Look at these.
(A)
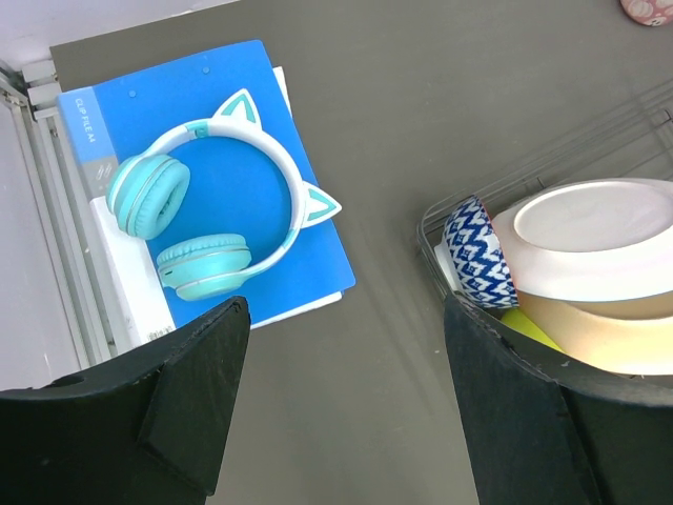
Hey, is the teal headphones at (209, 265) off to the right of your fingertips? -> no
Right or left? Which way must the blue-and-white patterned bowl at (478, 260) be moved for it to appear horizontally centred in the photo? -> left
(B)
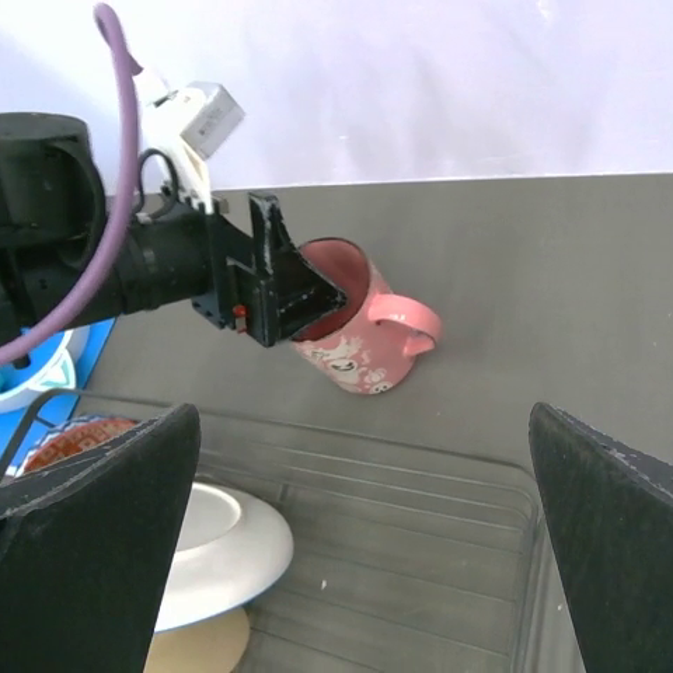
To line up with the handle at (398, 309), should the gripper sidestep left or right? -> right
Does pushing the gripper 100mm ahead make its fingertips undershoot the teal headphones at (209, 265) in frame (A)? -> yes
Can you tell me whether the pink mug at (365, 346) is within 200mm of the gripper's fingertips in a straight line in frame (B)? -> no
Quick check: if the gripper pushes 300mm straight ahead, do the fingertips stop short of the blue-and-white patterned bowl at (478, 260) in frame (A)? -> no
